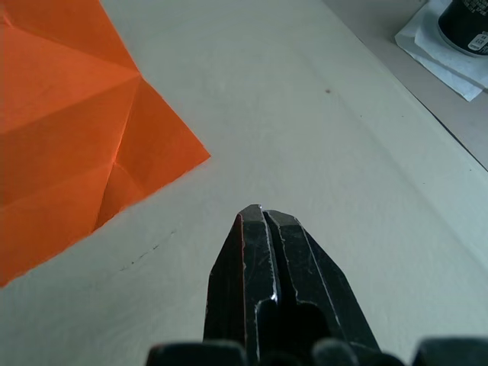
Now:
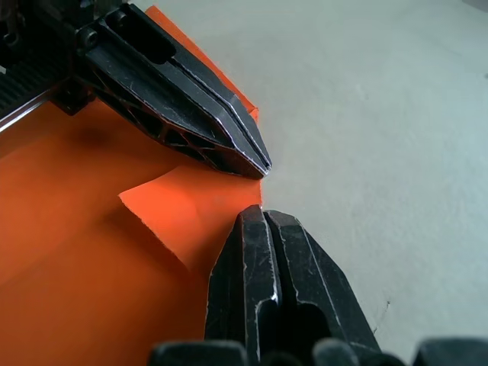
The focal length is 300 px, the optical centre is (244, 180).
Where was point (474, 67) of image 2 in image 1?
[324, 79]
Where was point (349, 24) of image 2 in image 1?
[243, 24]
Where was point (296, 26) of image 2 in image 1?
[198, 18]
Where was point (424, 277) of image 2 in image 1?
[209, 219]
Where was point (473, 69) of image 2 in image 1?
[322, 80]
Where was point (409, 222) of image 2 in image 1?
[216, 184]
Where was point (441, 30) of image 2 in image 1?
[316, 42]
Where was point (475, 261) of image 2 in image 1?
hidden
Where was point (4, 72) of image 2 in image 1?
out of view
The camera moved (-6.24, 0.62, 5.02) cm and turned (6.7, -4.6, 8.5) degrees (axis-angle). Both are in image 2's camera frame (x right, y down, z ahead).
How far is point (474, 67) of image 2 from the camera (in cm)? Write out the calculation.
In image 1: (324, 79)
Lens distortion: small
Without the rotation = (324, 79) rotated by (-6.7, 4.6, -8.5) degrees = (334, 103)
Parallax in x = 334 - 474 = -140 px
Pixels from centre = 334 - 244 = 90 px
Depth = (focal length · move right - pixels from centre · move ahead) / parallax = (300 · (-6.24) - 90 · 5.02) / (-140) = (-1872 - 451.8) / (-140) = -2323.8 / (-140) = 16.6 cm
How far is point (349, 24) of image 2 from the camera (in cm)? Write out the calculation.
In image 1: (243, 24)
Lens distortion: small
Without the rotation = (243, 24) rotated by (-6.7, 4.6, -8.5) degrees = (247, 66)
Parallax in x = 247 - 349 = -102 px
Pixels from centre = 247 - 244 = 3 px
Depth = (focal length · move right - pixels from centre · move ahead) / parallax = (300 · (-6.24) - 3 · 5.02) / (-102) = (-1872 - 15.06) / (-102) = -1887.06 / (-102) = 18.5 cm
